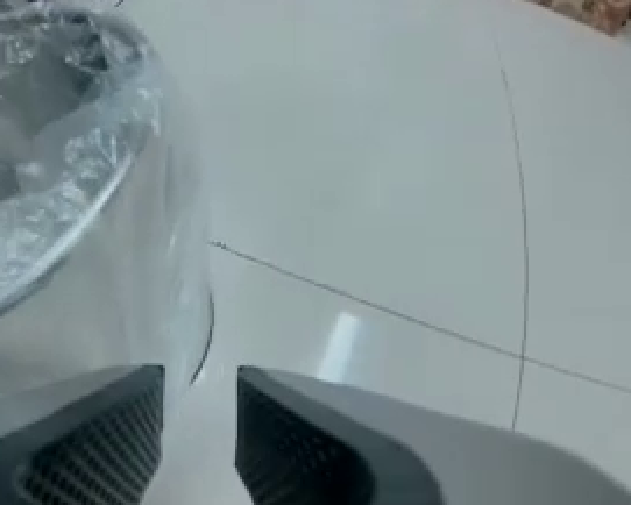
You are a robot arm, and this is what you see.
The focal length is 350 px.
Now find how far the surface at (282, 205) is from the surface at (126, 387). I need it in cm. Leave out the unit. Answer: 39.4
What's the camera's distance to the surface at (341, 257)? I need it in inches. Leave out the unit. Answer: 17.6
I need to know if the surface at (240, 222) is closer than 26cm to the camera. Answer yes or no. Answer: no
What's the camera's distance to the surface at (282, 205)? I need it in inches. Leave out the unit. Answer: 18.5
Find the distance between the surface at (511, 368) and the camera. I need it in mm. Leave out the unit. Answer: 415
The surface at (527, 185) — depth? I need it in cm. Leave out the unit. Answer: 55.6
